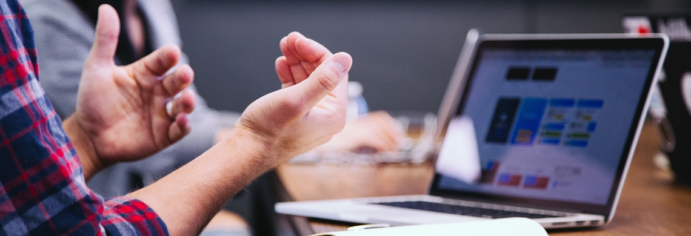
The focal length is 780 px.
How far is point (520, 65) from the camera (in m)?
0.996
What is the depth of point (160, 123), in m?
1.023
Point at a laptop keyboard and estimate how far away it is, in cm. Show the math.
Location: (463, 210)
Edges: (373, 203), (557, 216)
Apparent size = sqrt((557 - 373)^2 + (216 - 203)^2) = 184 px
Physical size ≈ 21.2 cm
Distance = focal length * physical size / apparent size = 780 * 21.2 / 184 = 89.9 cm
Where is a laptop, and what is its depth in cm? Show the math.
Location: (526, 133)
Edges: (282, 213), (667, 48)
Apparent size = sqrt((667 - 282)^2 + (213 - 48)^2) = 419 px
Physical size ≈ 49.9 cm
Distance = focal length * physical size / apparent size = 780 * 49.9 / 419 = 92.9 cm
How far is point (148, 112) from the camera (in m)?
1.047
